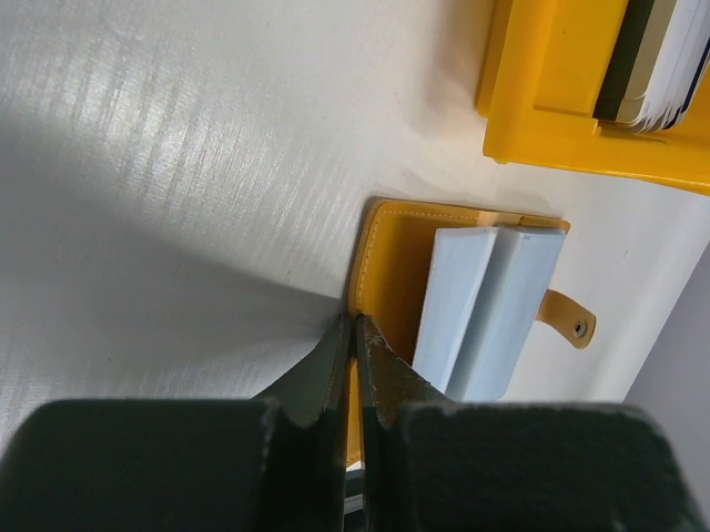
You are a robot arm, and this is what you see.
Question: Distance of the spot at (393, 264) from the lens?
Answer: 15.2 cm

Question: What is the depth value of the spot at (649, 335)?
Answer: 59.3 cm

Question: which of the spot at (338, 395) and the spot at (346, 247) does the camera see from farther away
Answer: the spot at (346, 247)

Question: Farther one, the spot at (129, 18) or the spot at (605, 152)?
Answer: the spot at (605, 152)

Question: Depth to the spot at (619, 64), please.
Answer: 12.2 cm

